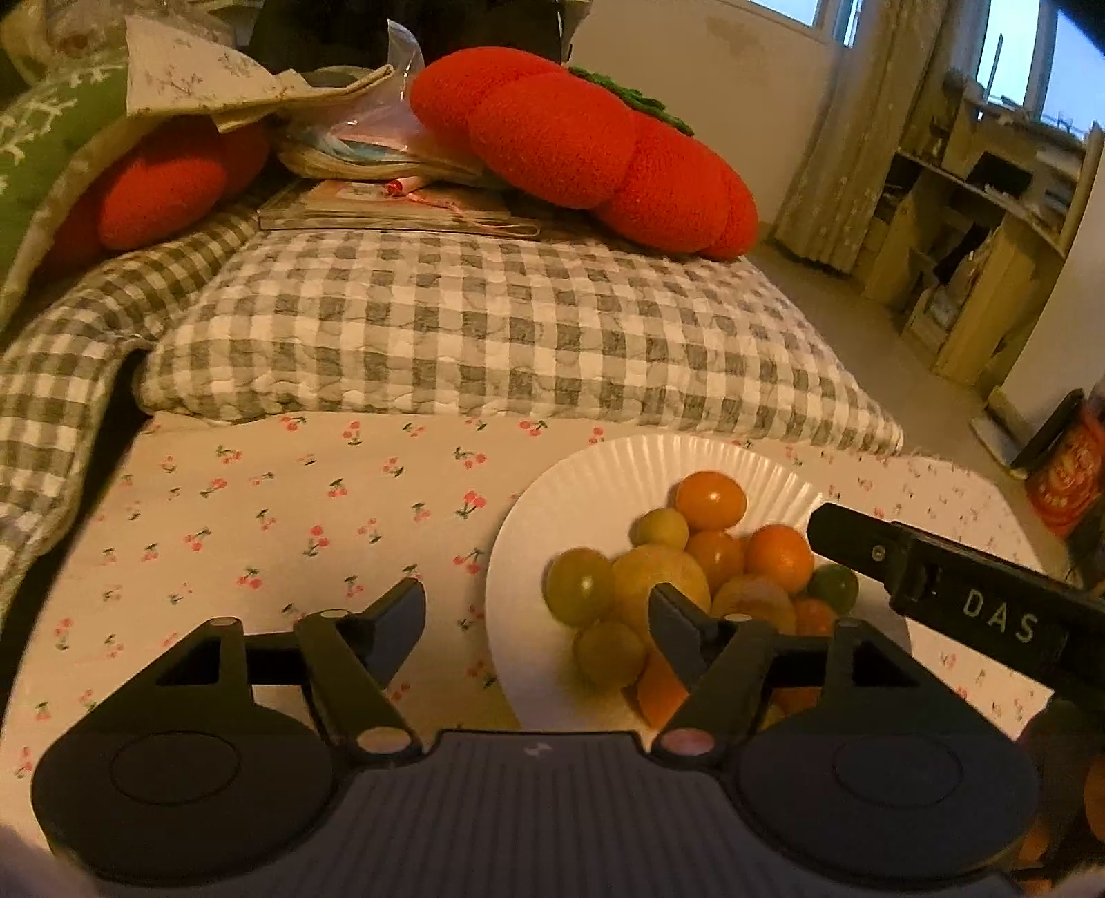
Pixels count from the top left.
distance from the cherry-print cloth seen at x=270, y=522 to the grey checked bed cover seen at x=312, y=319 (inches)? 4.9
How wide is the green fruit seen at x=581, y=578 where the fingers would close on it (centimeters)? 2.8
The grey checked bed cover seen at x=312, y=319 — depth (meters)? 0.281
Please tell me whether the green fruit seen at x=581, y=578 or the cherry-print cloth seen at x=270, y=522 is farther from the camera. cherry-print cloth
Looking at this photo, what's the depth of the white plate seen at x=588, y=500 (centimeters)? 24.7
